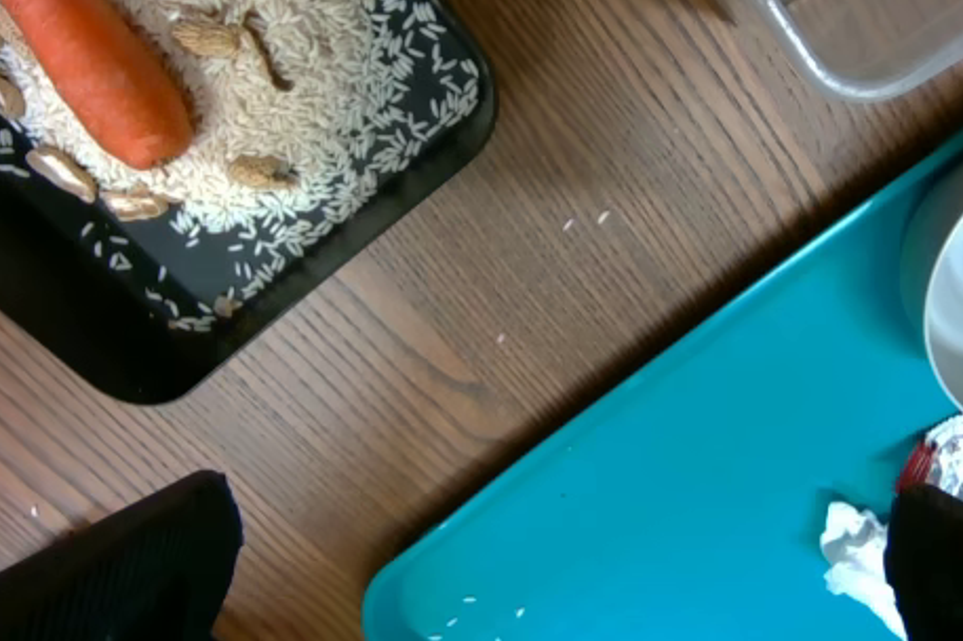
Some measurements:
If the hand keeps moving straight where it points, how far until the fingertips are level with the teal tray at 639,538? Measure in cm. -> 16.0cm
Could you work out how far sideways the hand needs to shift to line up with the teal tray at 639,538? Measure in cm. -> 3.5cm right
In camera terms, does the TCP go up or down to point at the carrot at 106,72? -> up
